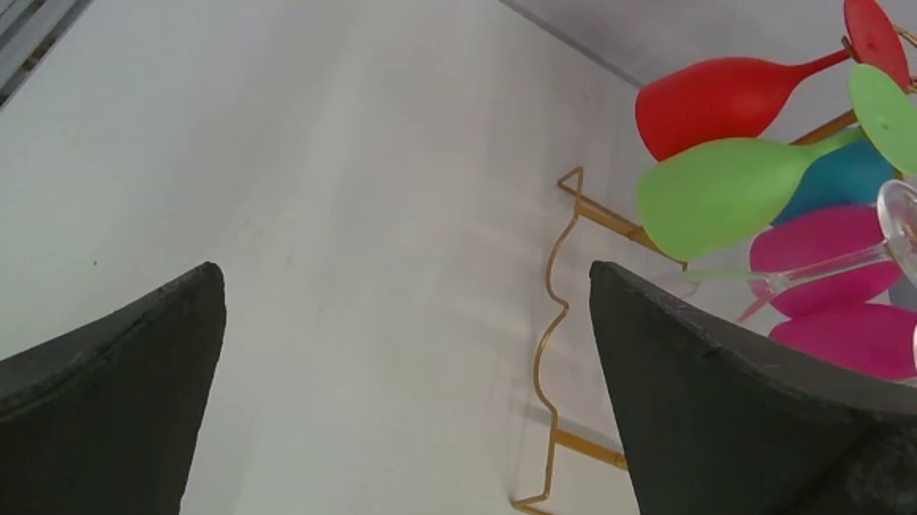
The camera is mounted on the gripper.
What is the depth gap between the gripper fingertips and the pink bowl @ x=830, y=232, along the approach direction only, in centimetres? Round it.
about 17 centimeters

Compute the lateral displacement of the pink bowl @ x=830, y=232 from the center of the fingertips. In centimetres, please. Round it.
right: 29 centimeters

